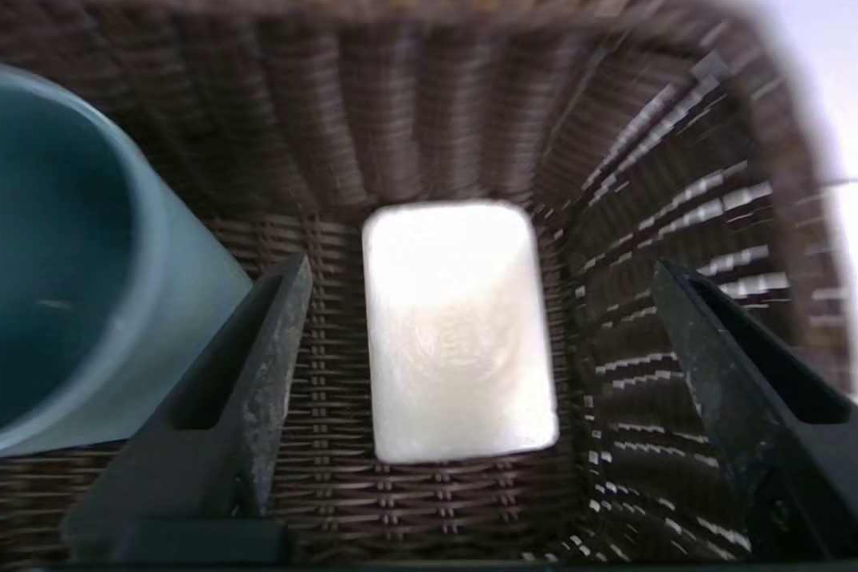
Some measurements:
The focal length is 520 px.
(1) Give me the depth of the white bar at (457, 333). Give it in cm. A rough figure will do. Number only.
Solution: 17
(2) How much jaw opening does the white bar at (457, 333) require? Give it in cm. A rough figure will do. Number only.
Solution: 6
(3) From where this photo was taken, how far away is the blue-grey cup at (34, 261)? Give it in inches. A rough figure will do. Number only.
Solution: 6
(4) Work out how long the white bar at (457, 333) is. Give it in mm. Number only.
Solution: 87
